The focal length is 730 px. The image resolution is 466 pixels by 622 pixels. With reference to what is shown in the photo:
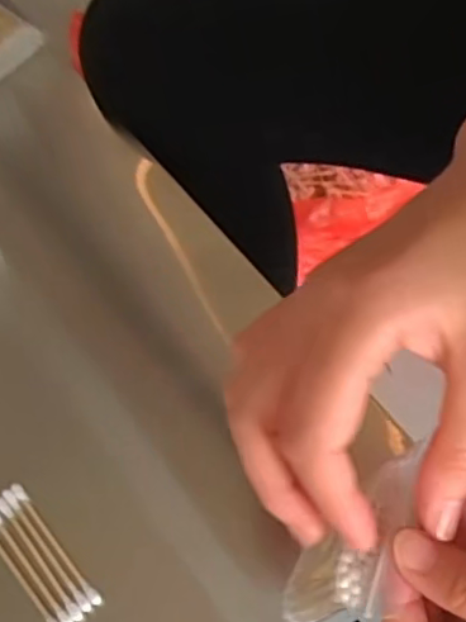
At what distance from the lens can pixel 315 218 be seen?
72.4cm

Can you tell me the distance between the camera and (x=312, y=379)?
21.1 centimetres

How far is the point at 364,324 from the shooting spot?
207 millimetres

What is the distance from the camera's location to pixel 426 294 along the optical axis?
20.9 cm

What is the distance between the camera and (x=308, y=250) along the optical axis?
2.306 ft

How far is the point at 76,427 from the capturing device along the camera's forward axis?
49.4cm

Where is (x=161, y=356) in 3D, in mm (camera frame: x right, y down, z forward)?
(-49, 35, 520)

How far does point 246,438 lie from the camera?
0.23m

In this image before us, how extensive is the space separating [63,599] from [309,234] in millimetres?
468

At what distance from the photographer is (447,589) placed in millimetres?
210

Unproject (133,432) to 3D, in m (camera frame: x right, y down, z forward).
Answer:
(-0.068, 0.086, 0.504)

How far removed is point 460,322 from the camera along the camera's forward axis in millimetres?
213

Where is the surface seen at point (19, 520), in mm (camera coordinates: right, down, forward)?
(-99, 99, 338)
